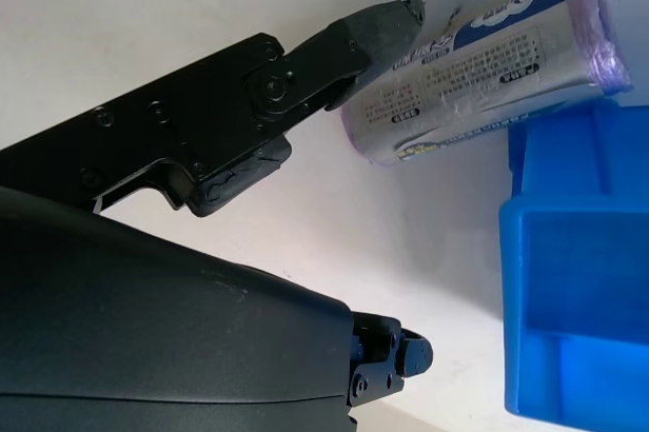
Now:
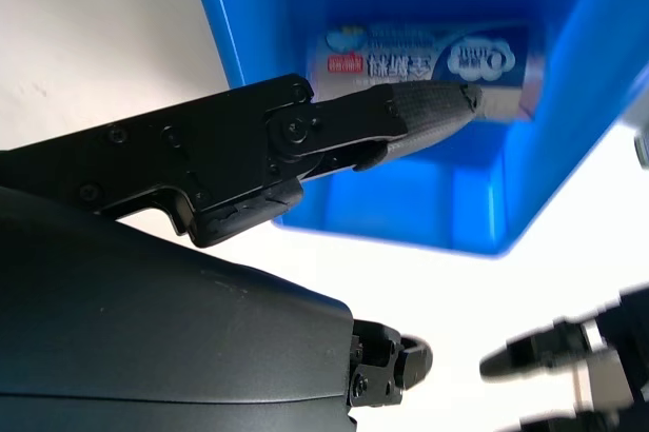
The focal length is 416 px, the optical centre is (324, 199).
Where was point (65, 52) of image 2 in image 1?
[333, 256]
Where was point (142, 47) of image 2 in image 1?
[401, 257]
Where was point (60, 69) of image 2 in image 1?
[324, 266]
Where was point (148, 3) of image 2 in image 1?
[417, 232]
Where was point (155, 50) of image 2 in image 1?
[412, 259]
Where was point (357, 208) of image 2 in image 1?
[617, 408]
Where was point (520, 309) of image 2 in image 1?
out of view
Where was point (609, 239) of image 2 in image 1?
out of view
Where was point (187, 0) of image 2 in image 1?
[454, 232]
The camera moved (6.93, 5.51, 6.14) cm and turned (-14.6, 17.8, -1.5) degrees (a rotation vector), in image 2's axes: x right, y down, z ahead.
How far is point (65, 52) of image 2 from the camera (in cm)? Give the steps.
Match in image 1: (333, 256)
Lens distortion: small
Corrected for the turn = (333, 256) rotated by (14.6, -17.8, 1.5) degrees = (200, 147)
Parallax in x = 200 − 65 = 135 px
Pixels from centre = 200 − 324 = -124 px
Depth = (focal length × move right − pixels from centre × move ahead) / parallax = (416 × 6.93 − (-124) × 6.14) / 135 = (2882.88 − (-761.36)) / 135 = 3644.24 / 135 = 27.0 cm
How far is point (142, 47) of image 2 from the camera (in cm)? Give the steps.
Match in image 1: (401, 257)
Lens distortion: small
Corrected for the turn = (401, 257) rotated by (14.6, -17.8, 1.5) degrees = (270, 150)
Parallax in x = 270 − 142 = 128 px
Pixels from centre = 270 − 324 = -54 px
Depth = (focal length × move right − pixels from centre × move ahead) / parallax = (416 × 6.93 − (-54) × 6.14) / 128 = (2882.88 − (-331.56)) / 128 = 3214.44 / 128 = 25.1 cm
